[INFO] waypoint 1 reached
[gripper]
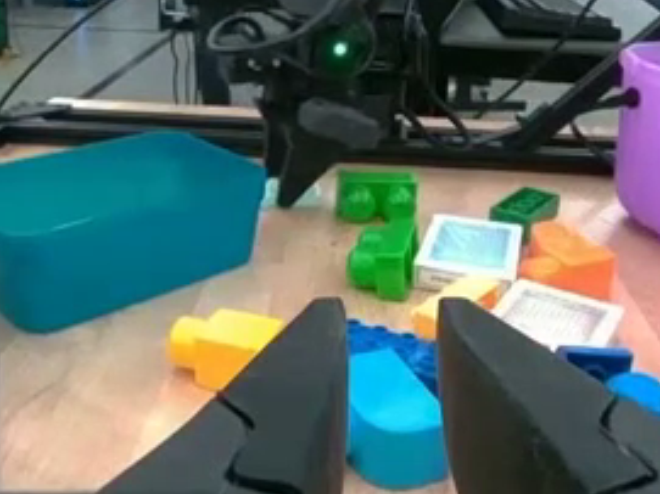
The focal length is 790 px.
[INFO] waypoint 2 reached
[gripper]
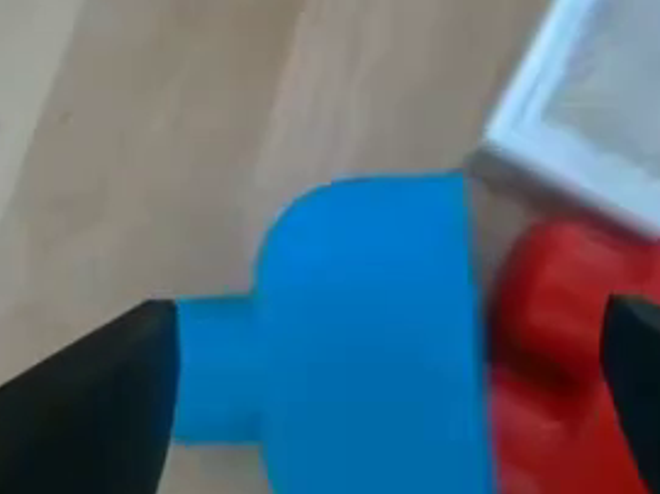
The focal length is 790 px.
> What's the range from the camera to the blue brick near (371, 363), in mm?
126 millimetres
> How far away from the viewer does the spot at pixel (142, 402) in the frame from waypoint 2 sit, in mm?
91 millimetres
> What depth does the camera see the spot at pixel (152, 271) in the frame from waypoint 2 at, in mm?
166 millimetres
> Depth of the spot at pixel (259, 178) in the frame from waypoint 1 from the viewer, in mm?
529 millimetres
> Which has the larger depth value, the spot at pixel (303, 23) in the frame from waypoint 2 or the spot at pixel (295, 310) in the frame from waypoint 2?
The spot at pixel (303, 23) in the frame from waypoint 2
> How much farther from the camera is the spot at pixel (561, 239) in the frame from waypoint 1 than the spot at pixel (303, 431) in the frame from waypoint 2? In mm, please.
407 millimetres
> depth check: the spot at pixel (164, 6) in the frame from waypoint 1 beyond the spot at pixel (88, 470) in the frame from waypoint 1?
Yes
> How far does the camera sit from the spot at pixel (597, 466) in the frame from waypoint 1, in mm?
64 millimetres
